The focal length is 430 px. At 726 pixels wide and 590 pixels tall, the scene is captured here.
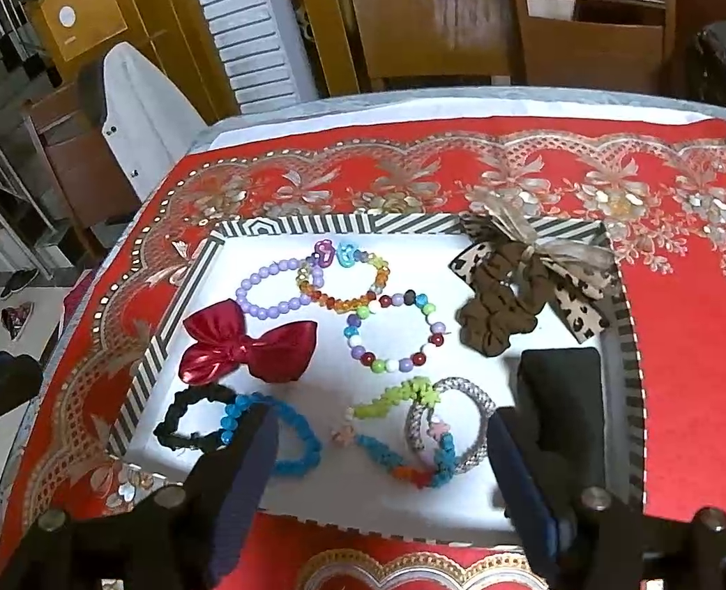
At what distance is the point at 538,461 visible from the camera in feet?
0.281

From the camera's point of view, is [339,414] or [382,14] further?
[382,14]

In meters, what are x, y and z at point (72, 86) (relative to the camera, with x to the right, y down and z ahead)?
(-0.693, -0.494, 0.750)

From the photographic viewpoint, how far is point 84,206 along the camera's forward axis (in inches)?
38.46

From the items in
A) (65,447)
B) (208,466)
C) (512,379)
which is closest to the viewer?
(208,466)

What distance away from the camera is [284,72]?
1.030m

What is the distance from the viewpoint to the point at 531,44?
0.716 m

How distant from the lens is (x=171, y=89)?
0.842 meters

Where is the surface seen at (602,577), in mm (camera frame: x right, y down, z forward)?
(39, 47, 51)

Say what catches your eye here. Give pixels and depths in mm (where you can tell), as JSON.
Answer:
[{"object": "blue bracelet", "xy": [293, 433]}, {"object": "silver bangle", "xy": [461, 419]}, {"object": "black scrunchie", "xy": [189, 419], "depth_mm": 289}]

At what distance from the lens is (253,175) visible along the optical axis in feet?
1.606

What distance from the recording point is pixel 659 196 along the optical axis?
1.111ft

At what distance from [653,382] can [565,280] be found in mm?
95

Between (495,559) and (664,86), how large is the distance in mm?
1013

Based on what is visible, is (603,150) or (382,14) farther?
(382,14)

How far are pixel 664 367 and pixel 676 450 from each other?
61 mm

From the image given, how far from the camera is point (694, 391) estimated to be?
22.0 centimetres

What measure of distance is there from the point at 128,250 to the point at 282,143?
0.777 ft
